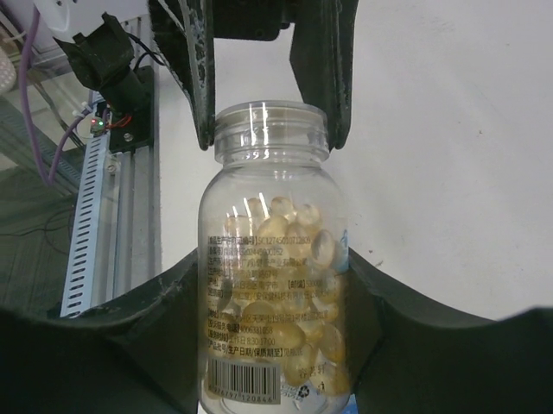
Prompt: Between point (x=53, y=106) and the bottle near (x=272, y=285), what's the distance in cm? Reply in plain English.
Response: The distance of point (x=53, y=106) from the bottle near (x=272, y=285) is about 81.3 cm.

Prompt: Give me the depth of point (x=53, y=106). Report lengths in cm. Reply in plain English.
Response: The camera sees point (x=53, y=106) at a depth of 70.6 cm.

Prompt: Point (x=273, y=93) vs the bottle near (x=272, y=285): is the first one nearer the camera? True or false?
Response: false

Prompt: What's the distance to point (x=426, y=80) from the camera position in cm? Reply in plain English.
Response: The camera sees point (x=426, y=80) at a depth of 46.7 cm.

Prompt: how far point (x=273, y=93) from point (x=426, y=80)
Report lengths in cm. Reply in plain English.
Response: In the real scene, point (x=273, y=93) and point (x=426, y=80) are separated by 21.9 cm, point to point.

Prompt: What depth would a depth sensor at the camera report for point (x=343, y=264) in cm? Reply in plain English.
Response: The z-distance from the camera to point (x=343, y=264) is 10.4 cm.

